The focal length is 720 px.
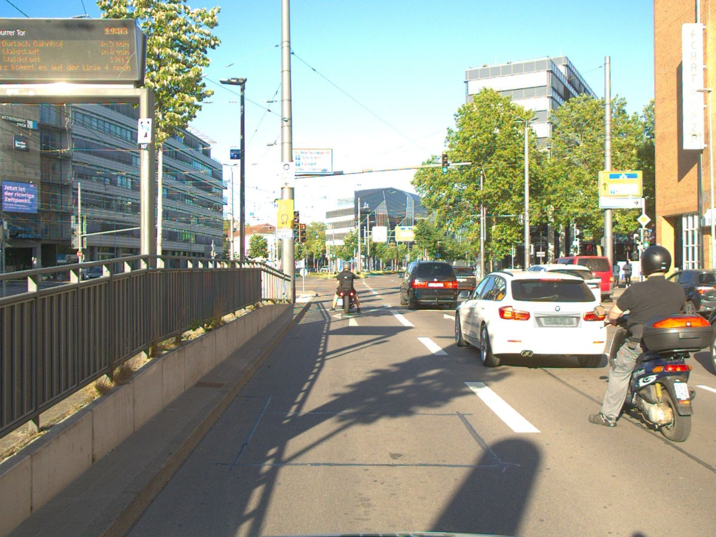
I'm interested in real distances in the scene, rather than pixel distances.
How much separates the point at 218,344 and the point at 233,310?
2.47 m

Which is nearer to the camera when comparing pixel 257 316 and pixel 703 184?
pixel 257 316

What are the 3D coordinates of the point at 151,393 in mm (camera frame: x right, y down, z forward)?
(-1842, 1066, 6468)

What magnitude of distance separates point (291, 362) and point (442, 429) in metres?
5.10

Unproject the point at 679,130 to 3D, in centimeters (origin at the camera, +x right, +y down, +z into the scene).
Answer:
(1680, -683, 3760)

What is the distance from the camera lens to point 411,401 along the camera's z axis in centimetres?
840

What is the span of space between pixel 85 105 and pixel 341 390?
4.37 metres

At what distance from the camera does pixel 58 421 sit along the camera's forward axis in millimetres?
4779

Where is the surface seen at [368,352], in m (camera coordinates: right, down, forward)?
(0.19, 1.48, 13.28)

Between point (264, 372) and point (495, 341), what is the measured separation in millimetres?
3476

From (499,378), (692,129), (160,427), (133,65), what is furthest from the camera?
(692,129)

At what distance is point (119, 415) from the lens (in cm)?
559

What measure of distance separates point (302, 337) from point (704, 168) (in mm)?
26975

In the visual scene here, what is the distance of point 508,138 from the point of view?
3110 inches

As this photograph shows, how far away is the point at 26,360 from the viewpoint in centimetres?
427

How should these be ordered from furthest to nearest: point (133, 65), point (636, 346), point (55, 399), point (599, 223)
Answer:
point (599, 223) → point (133, 65) → point (636, 346) → point (55, 399)

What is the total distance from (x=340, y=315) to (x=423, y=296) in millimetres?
3837

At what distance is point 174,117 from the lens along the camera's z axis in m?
11.9

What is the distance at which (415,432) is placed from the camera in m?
6.80

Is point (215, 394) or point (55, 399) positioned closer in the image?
point (55, 399)

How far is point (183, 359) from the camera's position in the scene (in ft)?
25.4

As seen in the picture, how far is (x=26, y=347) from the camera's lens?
428cm

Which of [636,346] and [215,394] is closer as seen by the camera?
[636,346]
